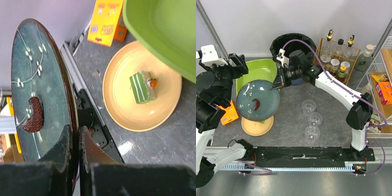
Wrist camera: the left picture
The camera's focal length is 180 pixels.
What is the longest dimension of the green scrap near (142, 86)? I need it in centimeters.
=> 6.6 centimeters.
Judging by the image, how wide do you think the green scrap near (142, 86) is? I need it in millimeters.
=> 36 millimeters.
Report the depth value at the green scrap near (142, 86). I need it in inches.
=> 14.5 inches.
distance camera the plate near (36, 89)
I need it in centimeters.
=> 21.8 centimeters.
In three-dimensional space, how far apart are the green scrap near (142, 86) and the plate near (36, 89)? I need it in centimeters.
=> 24.0 centimeters.
